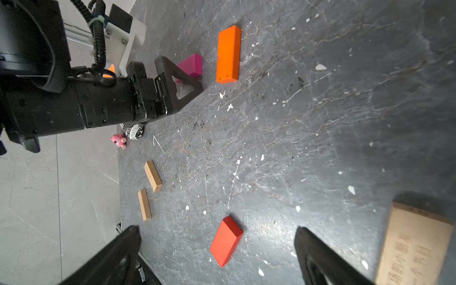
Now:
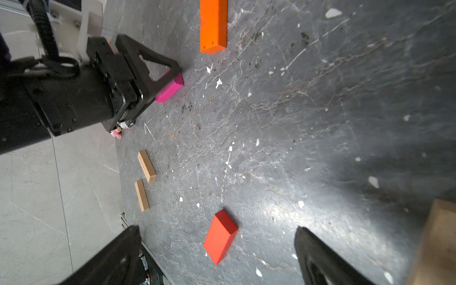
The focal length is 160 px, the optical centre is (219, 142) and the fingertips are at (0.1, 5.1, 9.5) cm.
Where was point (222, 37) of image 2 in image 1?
[235, 72]
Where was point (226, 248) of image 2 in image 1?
[231, 251]
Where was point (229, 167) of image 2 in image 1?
[236, 177]
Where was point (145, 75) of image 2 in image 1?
[173, 93]
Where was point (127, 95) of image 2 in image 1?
[149, 113]
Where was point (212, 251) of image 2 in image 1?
[218, 254]
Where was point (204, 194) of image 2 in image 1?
[211, 202]
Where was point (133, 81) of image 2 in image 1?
[157, 101]
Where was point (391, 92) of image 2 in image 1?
[361, 125]
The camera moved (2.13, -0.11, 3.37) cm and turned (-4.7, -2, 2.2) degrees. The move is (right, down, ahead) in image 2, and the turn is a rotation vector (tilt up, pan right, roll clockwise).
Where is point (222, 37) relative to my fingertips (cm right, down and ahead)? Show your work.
Match in image 1: (235, 72)
Lens distortion: small, but non-square pixels can throw off triangulation
Estimated depth ~ 16.7 cm
Right of the camera ~ 0.3 cm
Down from the camera ~ -10.3 cm
Offset = (right, down, depth) - fingertips = (0.3, -10.3, 16.7) - (0.1, 5.1, 9.5) = (0.2, -15.4, 7.2) cm
Between the fingers? no
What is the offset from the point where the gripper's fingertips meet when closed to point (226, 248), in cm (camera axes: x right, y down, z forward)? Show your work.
Match in image 1: (231, 251)
Lens distortion: small
Without the rotation = (231, 251) rotated by (4.7, 2, -2.2) degrees = (240, 232)
Disparity in y = 232 - 248 = -16 px
Pixels from centre = 232 - 142 = 90 px
Depth = (focal length * move down - pixels from centre * move ahead) / disparity = (160 * (-0.11) - 90 * 3.37) / (-16) = (-17.6 - 303.3) / (-16) = -320.9 / (-16) = 20.1 cm
Right of the camera ~ 0.8 cm
Down from the camera ~ 12.4 cm
Offset = (right, down, depth) - fingertips = (0.8, 12.4, 20.1) - (0.1, 5.1, 9.5) = (0.7, 7.3, 10.6) cm
Between the fingers? no
